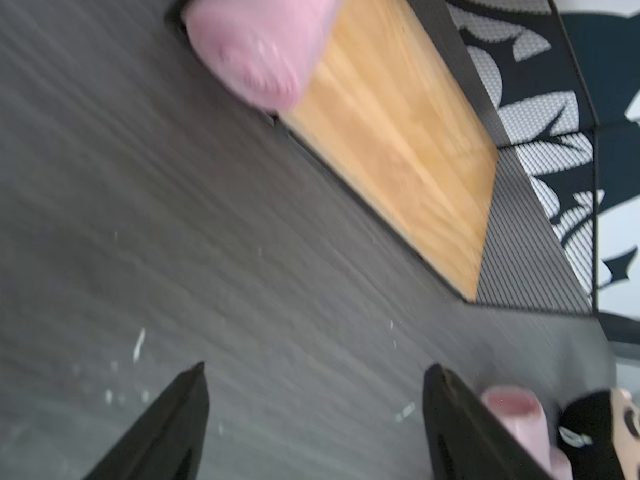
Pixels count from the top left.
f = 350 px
left-right and up-down from the gripper's centerline to the pink roll located at 260,15 (millimeters): left: 18; up: 85
depth of the pink roll located at 260,15 (millimeters): 127
